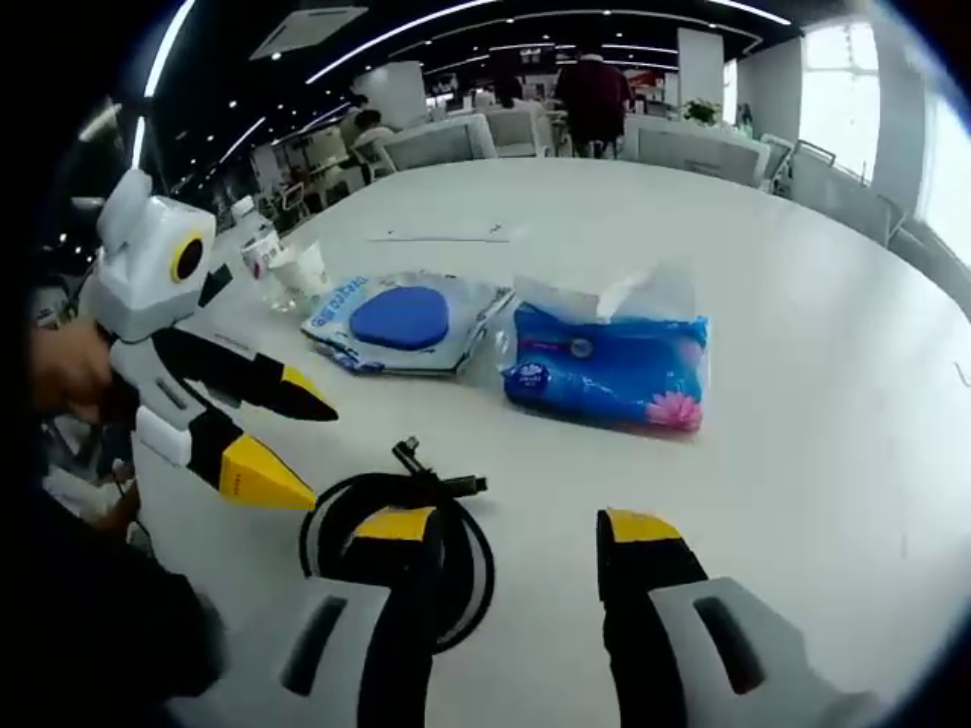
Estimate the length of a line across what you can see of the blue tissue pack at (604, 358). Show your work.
Physical size ~ 6.1 cm
Opposite edges: (599, 419), (607, 323)
Apparent size = sqrt((607 - 599)**2 + (419 - 323)**2) = 96 px
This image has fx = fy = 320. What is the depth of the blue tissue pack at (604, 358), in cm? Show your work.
Depth = focal length * physical size / apparent size = 320 * 6.1 / 96 = 20.3 cm
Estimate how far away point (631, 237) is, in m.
0.384
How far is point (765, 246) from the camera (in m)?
0.363
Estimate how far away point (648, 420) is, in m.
0.189
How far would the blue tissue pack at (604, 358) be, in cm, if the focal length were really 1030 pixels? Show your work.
Depth = focal length * physical size / apparent size = 1030 * 6.1 / 96 = 65.4 cm
